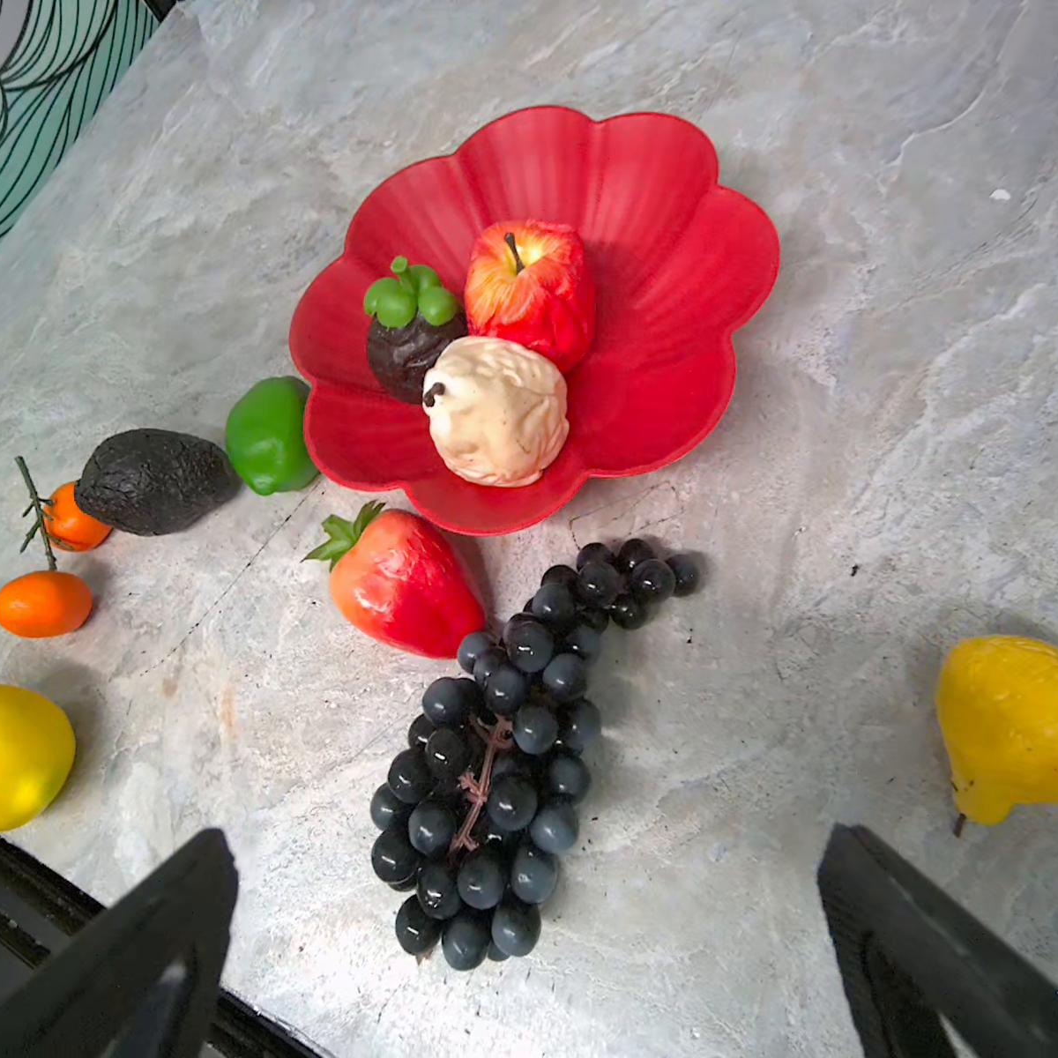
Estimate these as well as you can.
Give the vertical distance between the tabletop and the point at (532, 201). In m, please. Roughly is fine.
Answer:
Around 0.02 m
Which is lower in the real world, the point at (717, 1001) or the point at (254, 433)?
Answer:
The point at (717, 1001)
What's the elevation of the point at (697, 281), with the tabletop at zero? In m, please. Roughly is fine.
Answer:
Around 0.02 m
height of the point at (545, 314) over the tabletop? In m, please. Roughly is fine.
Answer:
Around 0.06 m
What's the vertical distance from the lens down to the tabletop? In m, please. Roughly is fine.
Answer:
Around 0.27 m
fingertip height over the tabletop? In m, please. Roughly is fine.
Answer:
Around 0.17 m
